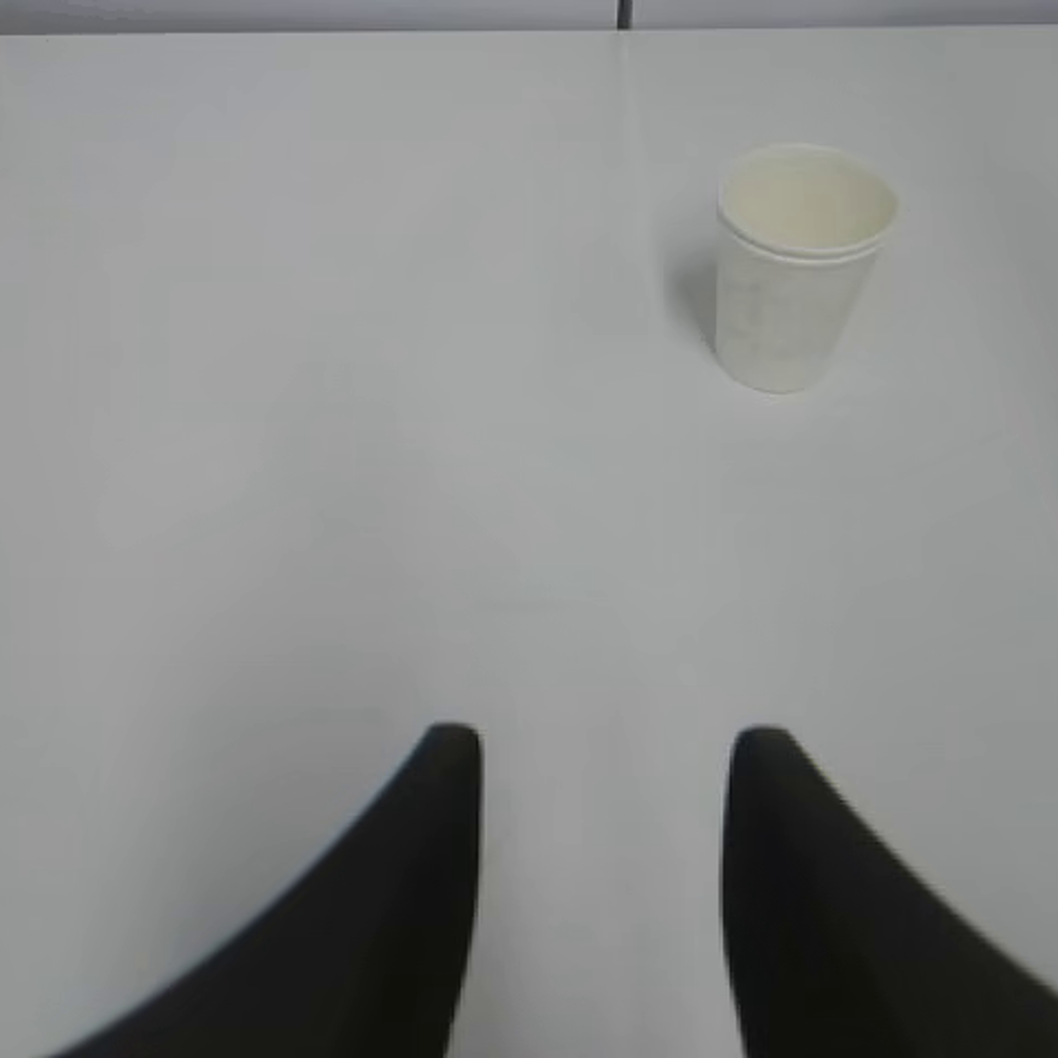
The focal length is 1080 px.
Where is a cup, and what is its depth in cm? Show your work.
Position in the image: (805, 210)
Opposite edges: (729, 372), (832, 147)
Size in the image = sqrt((832 - 729)^2 + (372 - 147)^2) = 247 px
Real size ≈ 10.2 cm
Depth = focal length * real size / size in the image = 1080 * 10.2 / 247 = 44.6 cm
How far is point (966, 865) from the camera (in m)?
0.348
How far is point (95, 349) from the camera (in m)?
0.477
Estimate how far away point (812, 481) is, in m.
0.446
